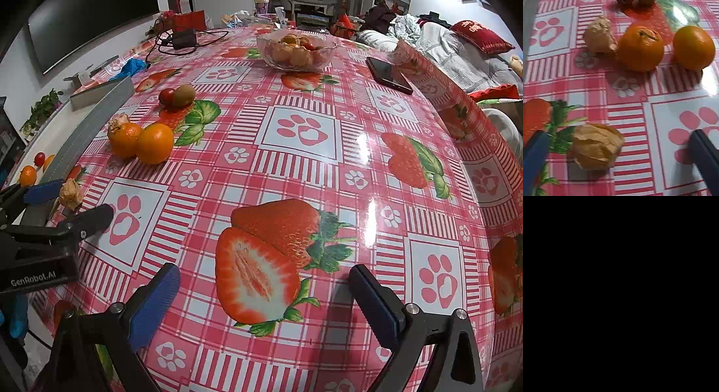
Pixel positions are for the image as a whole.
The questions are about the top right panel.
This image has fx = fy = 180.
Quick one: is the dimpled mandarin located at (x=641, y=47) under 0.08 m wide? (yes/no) yes
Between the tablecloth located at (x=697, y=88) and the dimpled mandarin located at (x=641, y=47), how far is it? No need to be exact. Straight line: 0.05 m.
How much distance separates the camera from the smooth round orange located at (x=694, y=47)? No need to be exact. Estimated at 0.12 m.
